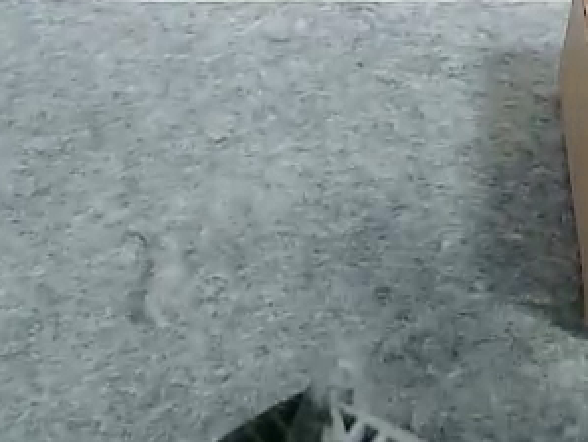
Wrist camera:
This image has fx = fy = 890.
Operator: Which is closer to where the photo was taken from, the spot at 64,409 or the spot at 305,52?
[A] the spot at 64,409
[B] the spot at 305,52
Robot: A
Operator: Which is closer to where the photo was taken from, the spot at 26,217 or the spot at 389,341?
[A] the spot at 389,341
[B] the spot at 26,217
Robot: A
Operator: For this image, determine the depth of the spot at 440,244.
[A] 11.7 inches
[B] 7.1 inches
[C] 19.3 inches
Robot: A
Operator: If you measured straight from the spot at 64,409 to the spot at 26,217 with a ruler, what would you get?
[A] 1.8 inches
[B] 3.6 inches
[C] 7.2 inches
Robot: B
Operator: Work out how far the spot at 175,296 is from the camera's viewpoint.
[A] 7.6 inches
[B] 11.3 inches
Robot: B
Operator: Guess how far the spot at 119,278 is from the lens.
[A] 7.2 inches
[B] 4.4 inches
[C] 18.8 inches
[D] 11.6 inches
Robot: D
